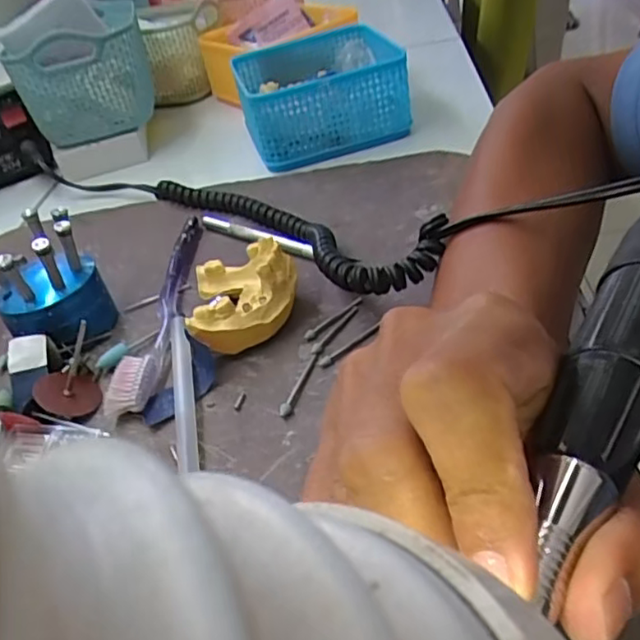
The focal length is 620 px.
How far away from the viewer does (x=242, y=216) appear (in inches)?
17.43

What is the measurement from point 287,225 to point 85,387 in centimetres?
16.4

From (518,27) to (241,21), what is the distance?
1.689 ft

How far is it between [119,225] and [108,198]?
0.185ft

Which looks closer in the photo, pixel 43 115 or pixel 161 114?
pixel 43 115

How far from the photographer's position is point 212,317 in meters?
0.314

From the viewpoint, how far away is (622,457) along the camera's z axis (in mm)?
139

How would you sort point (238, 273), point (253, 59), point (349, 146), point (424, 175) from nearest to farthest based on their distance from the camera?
point (238, 273), point (424, 175), point (349, 146), point (253, 59)

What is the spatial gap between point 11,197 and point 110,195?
120 millimetres

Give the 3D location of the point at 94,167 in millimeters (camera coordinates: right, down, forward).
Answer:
(-209, -142, 576)

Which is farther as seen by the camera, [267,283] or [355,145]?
[355,145]

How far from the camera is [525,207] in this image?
0.277 m

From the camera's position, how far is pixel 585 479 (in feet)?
0.450

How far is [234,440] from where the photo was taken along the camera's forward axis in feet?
0.919

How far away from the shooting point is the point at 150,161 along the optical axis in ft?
1.913

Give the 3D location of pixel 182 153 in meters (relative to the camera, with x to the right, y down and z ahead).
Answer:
(-0.131, -0.160, 0.593)

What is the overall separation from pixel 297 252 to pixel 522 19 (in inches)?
30.90

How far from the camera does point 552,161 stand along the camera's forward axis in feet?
1.028

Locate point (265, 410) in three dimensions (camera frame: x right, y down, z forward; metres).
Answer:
(-0.025, 0.042, 0.291)

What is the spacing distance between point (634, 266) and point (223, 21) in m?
0.610

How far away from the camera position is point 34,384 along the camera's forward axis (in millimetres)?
320

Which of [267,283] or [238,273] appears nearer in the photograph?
[267,283]

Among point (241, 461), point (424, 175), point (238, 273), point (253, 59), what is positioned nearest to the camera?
point (241, 461)
